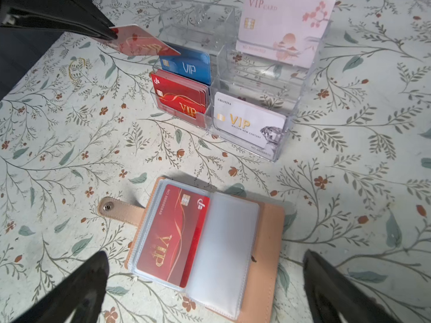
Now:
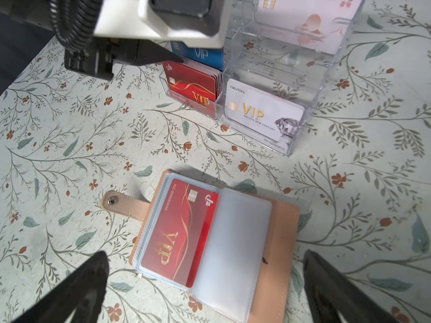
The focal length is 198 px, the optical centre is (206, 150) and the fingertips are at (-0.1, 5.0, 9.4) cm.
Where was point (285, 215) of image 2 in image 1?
[272, 216]
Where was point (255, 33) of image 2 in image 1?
[238, 50]
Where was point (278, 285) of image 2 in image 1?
[266, 282]
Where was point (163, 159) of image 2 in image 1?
[157, 166]
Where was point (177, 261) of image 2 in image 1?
[171, 263]
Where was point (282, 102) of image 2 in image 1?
[265, 112]
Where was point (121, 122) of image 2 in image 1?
[117, 131]
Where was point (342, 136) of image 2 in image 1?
[323, 142]
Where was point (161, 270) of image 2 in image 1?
[156, 272]
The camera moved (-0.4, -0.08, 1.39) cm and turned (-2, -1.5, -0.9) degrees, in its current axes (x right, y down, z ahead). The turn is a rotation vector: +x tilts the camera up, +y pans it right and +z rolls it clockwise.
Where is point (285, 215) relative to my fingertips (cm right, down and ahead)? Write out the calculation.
Same point in image 1: (272, 216)
Lens distortion: small
Without the rotation = (272, 216) rotated by (2, 1.5, 0.9) degrees = (276, 210)
Shift in x = 276 - 285 = -9 px, too small to triangulate
Depth ~ 18.7 cm
Right of the camera ~ 7.5 cm
Down from the camera ~ 5.8 cm
From the fingertips = (right, down, depth) - fingertips = (7.5, 5.8, 18.7) - (-0.1, 5.0, 9.4) = (7.6, 0.8, 9.3) cm
Between the fingers? no
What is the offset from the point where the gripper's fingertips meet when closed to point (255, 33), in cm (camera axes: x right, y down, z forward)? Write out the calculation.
Same point in image 1: (238, 50)
Lens distortion: small
Without the rotation = (238, 50) rotated by (2, 1.5, 0.9) degrees = (246, 41)
Shift in x = 246 - 255 = -9 px, too small to triangulate
Depth ~ 20.6 cm
Right of the camera ~ 5.2 cm
Down from the camera ~ -11.4 cm
From the fingertips = (right, down, depth) - fingertips = (5.2, -11.4, 20.6) - (-0.1, 5.0, 9.4) = (5.3, -16.4, 11.2) cm
Between the fingers? no
